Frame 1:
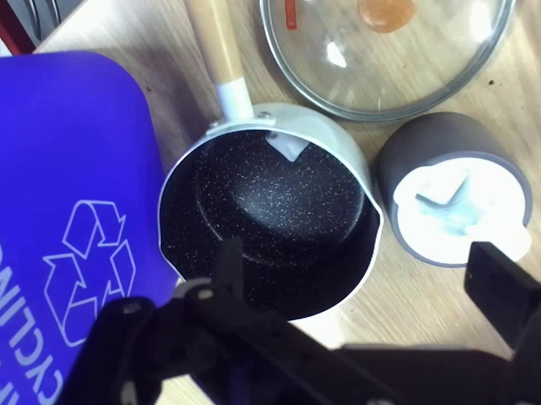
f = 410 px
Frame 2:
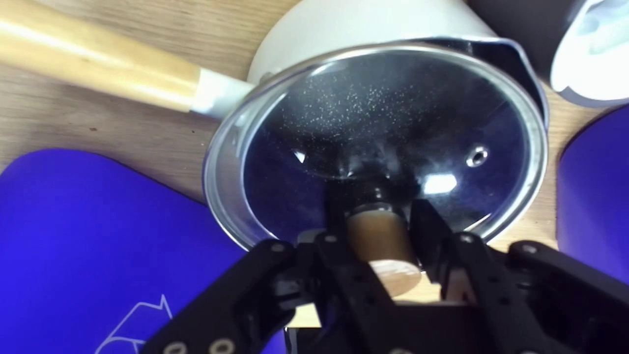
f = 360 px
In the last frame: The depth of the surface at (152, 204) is 25.4cm.
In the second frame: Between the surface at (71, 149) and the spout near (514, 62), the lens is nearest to the spout near (514, 62).
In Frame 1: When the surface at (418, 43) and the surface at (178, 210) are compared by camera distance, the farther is the surface at (178, 210).
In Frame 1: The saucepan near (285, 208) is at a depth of 38.1cm.
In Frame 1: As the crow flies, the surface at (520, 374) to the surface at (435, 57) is 28.2cm.
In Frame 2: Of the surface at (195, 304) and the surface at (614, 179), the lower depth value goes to the surface at (195, 304).
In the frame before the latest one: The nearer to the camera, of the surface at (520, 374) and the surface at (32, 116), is the surface at (520, 374).
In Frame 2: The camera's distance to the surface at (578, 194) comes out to 31.1cm.
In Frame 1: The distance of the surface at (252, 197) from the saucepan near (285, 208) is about 3.3cm.
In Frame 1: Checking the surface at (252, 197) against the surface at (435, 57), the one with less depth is the surface at (435, 57).
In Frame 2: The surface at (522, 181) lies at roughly 17.0cm from the camera.
